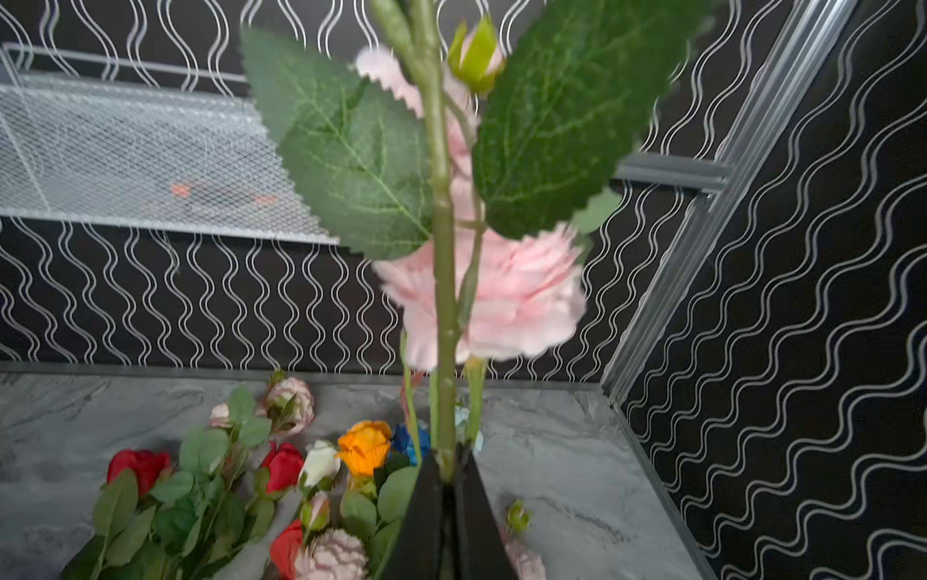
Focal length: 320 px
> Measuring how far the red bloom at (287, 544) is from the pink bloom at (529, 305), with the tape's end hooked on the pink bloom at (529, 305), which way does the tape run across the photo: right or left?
Left
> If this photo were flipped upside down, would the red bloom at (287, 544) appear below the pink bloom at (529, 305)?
No
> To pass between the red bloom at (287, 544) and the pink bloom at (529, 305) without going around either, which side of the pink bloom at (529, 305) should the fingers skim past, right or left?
Left
